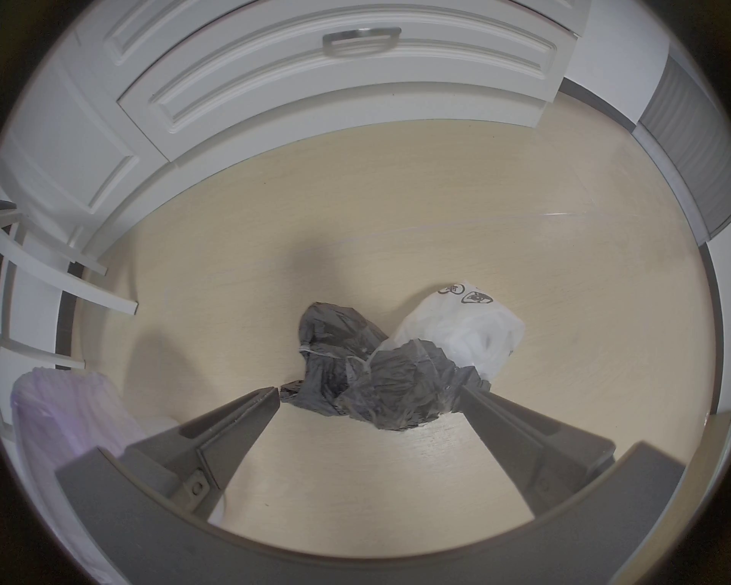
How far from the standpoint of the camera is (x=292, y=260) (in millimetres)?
229

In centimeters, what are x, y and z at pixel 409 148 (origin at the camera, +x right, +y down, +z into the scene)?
(7.2, -23.5, 27.3)

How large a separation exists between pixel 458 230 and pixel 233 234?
0.31 meters

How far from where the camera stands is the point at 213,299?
0.743 ft

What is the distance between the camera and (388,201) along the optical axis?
9.50 inches

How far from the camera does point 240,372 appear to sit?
0.639ft

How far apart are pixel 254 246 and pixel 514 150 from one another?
1.552ft

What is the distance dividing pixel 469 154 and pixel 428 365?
1.105 ft

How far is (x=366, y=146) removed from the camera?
0.28 meters

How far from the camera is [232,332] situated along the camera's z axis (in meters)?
0.21

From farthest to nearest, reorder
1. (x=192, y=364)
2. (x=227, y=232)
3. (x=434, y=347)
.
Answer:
(x=227, y=232), (x=192, y=364), (x=434, y=347)

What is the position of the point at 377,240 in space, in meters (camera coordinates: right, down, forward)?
(0.014, -0.061, 0.225)

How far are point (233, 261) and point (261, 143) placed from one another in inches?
9.73

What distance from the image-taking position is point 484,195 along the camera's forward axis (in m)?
0.23

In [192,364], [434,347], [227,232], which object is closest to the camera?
[434,347]

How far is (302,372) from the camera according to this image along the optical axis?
188mm

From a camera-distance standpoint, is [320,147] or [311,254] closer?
[311,254]

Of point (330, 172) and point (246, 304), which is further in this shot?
point (330, 172)

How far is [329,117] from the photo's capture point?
0.899ft

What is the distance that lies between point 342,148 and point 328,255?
0.687 ft

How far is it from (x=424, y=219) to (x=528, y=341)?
0.19 metres

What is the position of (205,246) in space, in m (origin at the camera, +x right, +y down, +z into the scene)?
(-0.258, -0.075, 0.258)

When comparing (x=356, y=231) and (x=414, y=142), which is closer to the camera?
(x=356, y=231)
